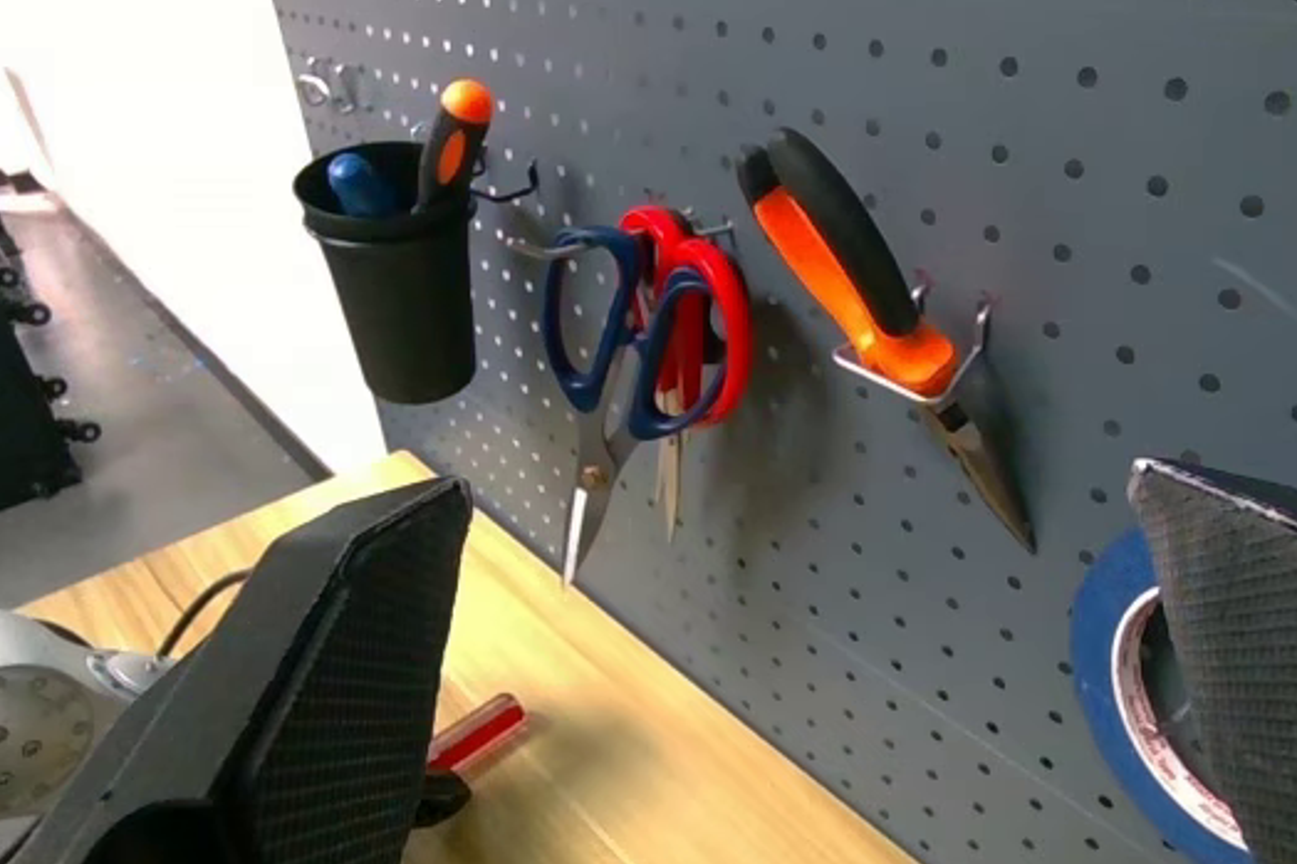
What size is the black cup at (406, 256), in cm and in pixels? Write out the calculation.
Real size ≈ 13.1 cm
Edge pixels: (362, 143), (458, 390)
Size in pixels = √((458 − 362)² + (390 − 143)²) = 265 px
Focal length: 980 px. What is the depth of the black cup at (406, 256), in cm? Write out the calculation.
Depth = focal length × real size ÷ size in pixels = 980 × 13.1 ÷ 265 = 48.4 cm
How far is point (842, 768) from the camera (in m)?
0.485
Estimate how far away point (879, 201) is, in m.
0.315
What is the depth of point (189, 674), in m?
0.066
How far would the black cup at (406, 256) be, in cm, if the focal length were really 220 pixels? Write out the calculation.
Depth = focal length × real size ÷ size in pixels = 220 × 13.1 ÷ 265 = 10.9 cm
